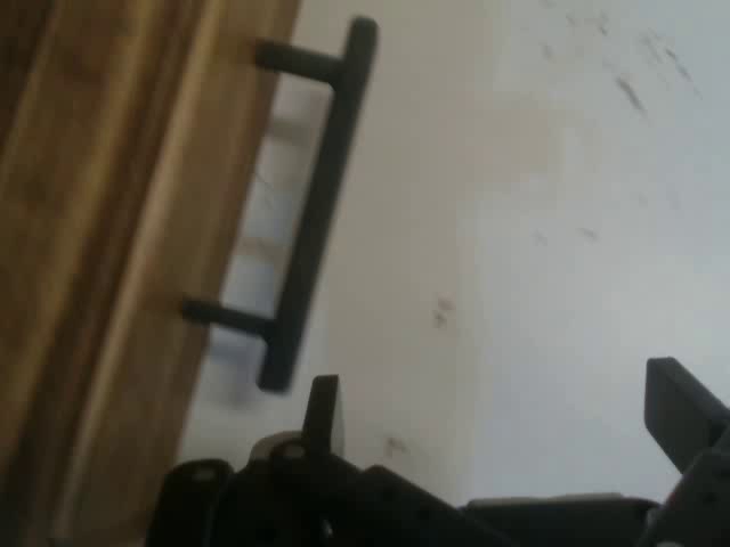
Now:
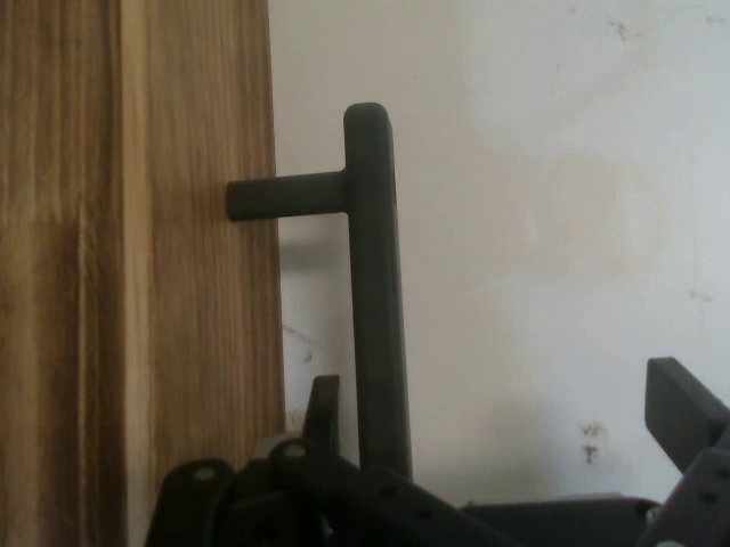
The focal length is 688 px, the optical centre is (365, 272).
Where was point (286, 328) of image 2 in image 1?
[258, 176]
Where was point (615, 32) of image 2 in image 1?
[544, 52]
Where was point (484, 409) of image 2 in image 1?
[376, 268]
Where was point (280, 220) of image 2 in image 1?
[276, 99]
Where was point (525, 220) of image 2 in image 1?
[445, 154]
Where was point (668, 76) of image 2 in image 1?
[568, 92]
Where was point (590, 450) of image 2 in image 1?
[437, 314]
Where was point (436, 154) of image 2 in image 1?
[401, 91]
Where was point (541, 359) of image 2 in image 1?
[425, 247]
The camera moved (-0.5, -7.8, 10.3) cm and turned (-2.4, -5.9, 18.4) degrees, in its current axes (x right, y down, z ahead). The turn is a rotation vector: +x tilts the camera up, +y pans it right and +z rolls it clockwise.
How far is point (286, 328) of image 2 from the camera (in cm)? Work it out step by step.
In image 1: (258, 176)
Lens distortion: small
Without the rotation = (258, 176) rotated by (2.4, 5.9, -18.4) degrees = (299, 176)
Disparity in y = 176 - 328 = -152 px
Pixels from centre = 176 - 272 = -96 px
Depth = (focal length · move down - pixels from centre · move ahead) / disparity = (688 · (-7.8) - (-96) · 10.3) / (-152) = (-5366.4 - (-988.8)) / (-152) = -4377.6 / (-152) = 28.8 cm
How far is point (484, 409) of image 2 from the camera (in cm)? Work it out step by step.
In image 1: (376, 268)
Lens distortion: small
Without the rotation = (376, 268) rotated by (2.4, 5.9, -18.4) degrees = (440, 225)
Disparity in y = 225 - 409 = -184 px
Pixels from centre = 225 - 272 = -47 px
Depth = (focal length · move down - pixels from centre · move ahead) / disparity = (688 · (-7.8) - (-47) · 10.3) / (-184) = (-5366.4 - (-484.1)) / (-184) = -4882.3 / (-184) = 26.5 cm
